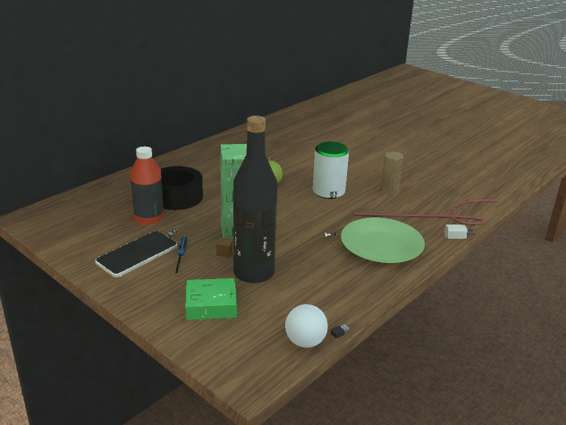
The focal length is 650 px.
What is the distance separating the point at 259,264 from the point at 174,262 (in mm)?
174

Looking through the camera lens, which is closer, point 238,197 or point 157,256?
point 238,197

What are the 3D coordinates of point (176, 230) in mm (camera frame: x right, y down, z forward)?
(-214, 36, 1299)

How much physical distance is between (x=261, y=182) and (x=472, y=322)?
1517 millimetres

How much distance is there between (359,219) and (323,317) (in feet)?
1.239

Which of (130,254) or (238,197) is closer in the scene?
(238,197)

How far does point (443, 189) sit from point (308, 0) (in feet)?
2.252

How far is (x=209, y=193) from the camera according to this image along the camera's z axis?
4.748 ft

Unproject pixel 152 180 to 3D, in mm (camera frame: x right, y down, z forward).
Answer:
(-259, -64, 1281)

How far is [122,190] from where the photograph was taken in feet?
4.749

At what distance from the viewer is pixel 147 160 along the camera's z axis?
4.178 ft

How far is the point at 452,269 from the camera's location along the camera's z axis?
8.576 feet

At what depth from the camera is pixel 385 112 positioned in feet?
6.245

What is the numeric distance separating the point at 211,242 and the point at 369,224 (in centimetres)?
32.7

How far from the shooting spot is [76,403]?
1.710 m

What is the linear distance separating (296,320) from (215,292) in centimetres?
16.9

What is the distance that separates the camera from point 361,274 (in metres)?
1.205

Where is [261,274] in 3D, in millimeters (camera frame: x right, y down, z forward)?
(-39, 110, 1163)

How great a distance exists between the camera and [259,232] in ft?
3.660

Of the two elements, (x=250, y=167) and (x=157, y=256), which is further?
(x=157, y=256)

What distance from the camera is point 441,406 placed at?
6.534 ft
